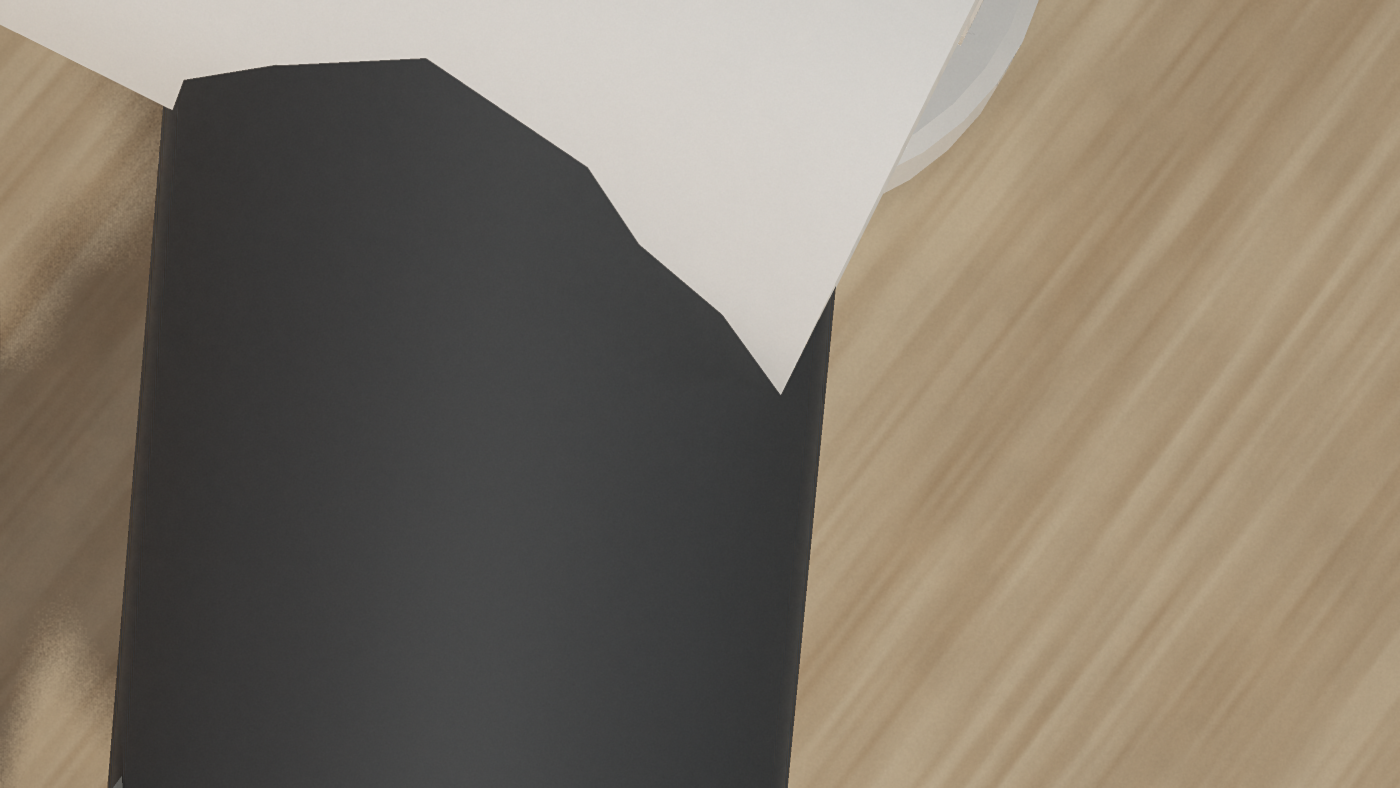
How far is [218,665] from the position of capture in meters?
0.341

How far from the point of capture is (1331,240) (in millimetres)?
755

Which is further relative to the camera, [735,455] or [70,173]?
[70,173]

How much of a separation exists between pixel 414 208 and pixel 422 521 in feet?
0.106

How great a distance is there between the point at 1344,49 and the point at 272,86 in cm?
47.3

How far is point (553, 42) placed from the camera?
1.058ft

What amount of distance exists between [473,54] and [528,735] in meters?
0.071

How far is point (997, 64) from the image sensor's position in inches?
28.47

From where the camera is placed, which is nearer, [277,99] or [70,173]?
[277,99]

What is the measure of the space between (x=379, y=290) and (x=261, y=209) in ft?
0.054

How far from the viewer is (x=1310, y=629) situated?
0.739m

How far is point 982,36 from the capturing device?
0.722 metres

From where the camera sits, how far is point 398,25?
32.7 centimetres

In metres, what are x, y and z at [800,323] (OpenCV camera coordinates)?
(0.010, -0.007, 0.334)

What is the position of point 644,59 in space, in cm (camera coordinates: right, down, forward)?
(-0.6, -3.3, 32.0)

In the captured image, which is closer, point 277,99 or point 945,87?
point 277,99

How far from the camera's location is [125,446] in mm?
732

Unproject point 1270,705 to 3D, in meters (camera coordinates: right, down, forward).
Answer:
(0.131, 0.071, 0.736)

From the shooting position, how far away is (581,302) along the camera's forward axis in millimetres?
332

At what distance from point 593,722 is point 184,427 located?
55mm

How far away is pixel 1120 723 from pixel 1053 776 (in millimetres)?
20
